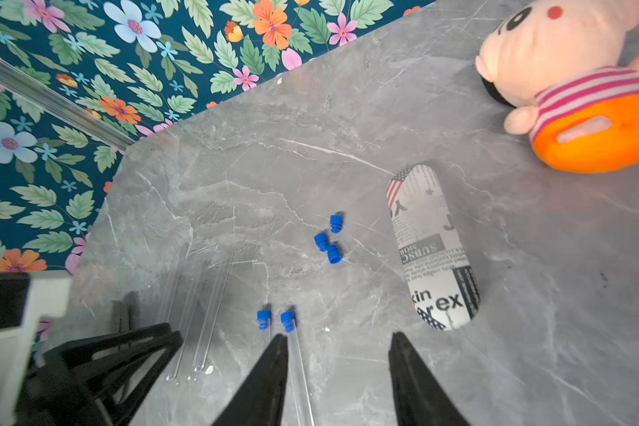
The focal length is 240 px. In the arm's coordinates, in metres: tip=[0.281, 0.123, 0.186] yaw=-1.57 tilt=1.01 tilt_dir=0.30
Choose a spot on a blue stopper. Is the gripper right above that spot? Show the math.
Blue stopper: at (264, 319)
Where the gripper would land: (408, 346)
Error right in the image ≈ -0.168 m
Error up in the image ≈ 0.025 m
Image right, in the arm's axes = (cos(yaw), sin(yaw)) = (cos(-1.57), sin(-1.57)) = (0.001, -1.000)
Image up, in the arm's axes = (-sin(yaw), cos(yaw)) = (1.000, 0.001)
Move = error right · image right + error up · image up = -0.168 · (0.001, -1.000) + 0.025 · (1.000, 0.001) = (0.025, 0.168) m
New position = tip + move = (0.281, 0.123) + (0.025, 0.168) = (0.306, 0.291) m
Length of the move = √(0.025² + 0.168²) = 0.170 m
Lined up (within 0.02 m)? 0.170 ≥ 0.02, so no
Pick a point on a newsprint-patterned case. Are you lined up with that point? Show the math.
Newsprint-patterned case: at (434, 245)
Where the gripper would land: (408, 346)
Error right in the image ≈ 0.041 m
Error up in the image ≈ 0.078 m
Image right, in the arm's axes = (cos(yaw), sin(yaw)) = (cos(-1.57), sin(-1.57)) = (0.001, -1.000)
Image up, in the arm's axes = (-sin(yaw), cos(yaw)) = (1.000, 0.001)
Move = error right · image right + error up · image up = 0.041 · (0.001, -1.000) + 0.078 · (1.000, 0.001) = (0.078, -0.041) m
New position = tip + move = (0.281, 0.123) + (0.078, -0.041) = (0.359, 0.082) m
Length of the move = √(0.078² + (-0.041)²) = 0.088 m
Lined up (within 0.02 m)? 0.088 ≥ 0.02, so no
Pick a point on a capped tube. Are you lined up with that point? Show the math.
Capped tube: at (300, 371)
Where the gripper would land: (408, 346)
Error right in the image ≈ -0.120 m
Error up in the image ≈ -0.025 m
Image right, in the arm's axes = (cos(yaw), sin(yaw)) = (cos(-1.57), sin(-1.57)) = (0.001, -1.000)
Image up, in the arm's axes = (-sin(yaw), cos(yaw)) = (1.000, 0.001)
Move = error right · image right + error up · image up = -0.120 · (0.001, -1.000) + (-0.025) · (1.000, 0.001) = (-0.025, 0.120) m
New position = tip + move = (0.281, 0.123) + (-0.025, 0.120) = (0.256, 0.243) m
Length of the move = √((-0.025)² + 0.120²) = 0.123 m
Lined up (within 0.02 m)? 0.123 ≥ 0.02, so no
